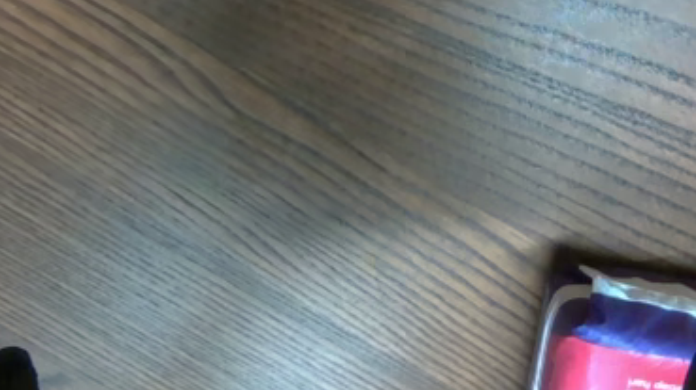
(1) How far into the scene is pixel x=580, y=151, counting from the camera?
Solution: 8.8 inches
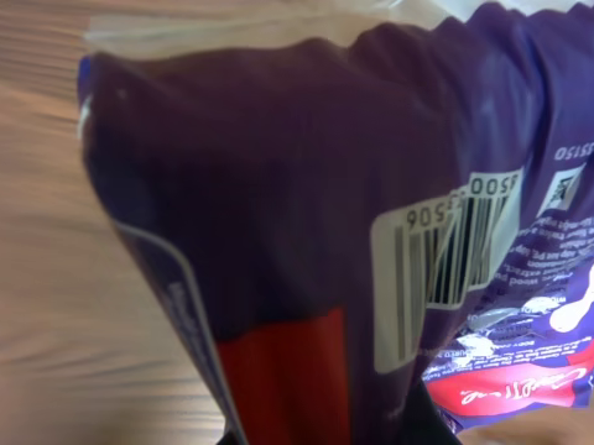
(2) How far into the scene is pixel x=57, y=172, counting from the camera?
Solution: 9.3 inches
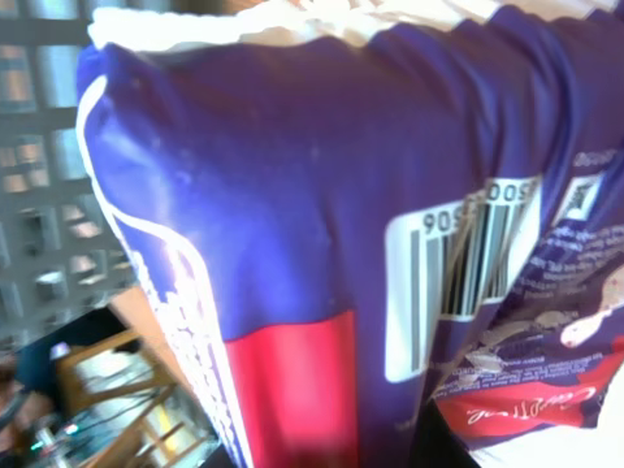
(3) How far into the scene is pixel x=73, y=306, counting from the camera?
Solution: 10.0 inches
